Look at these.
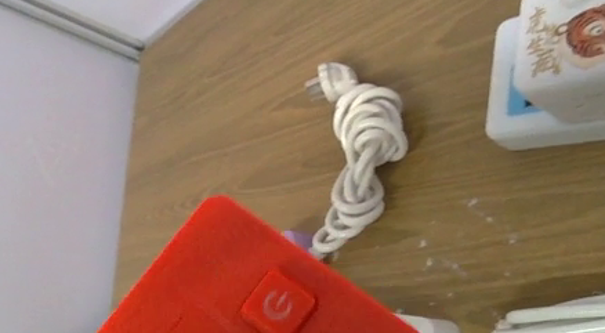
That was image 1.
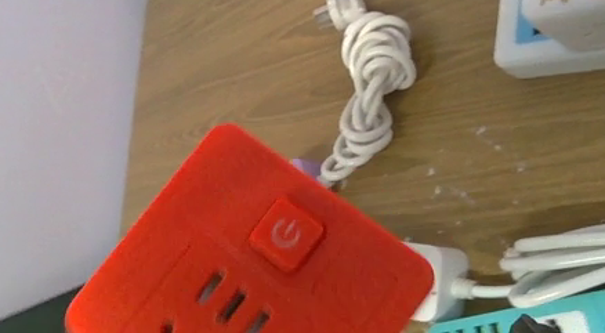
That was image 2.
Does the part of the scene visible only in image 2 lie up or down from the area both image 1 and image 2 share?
Down.
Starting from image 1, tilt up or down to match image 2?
Down.
